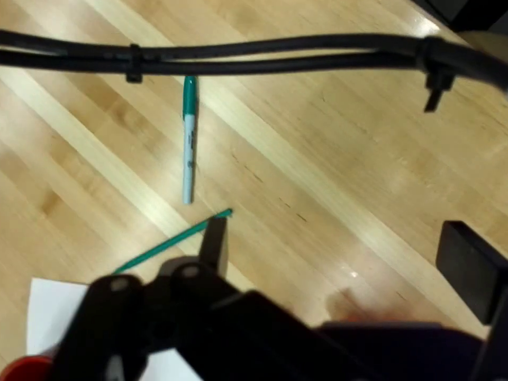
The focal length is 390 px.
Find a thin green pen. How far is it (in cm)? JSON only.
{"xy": [168, 244], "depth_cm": 41.0}
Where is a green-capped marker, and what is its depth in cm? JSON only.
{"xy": [190, 143], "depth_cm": 40.3}
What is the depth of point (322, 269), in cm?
38.8
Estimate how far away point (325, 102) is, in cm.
38.7
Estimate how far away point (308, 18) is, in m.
0.390
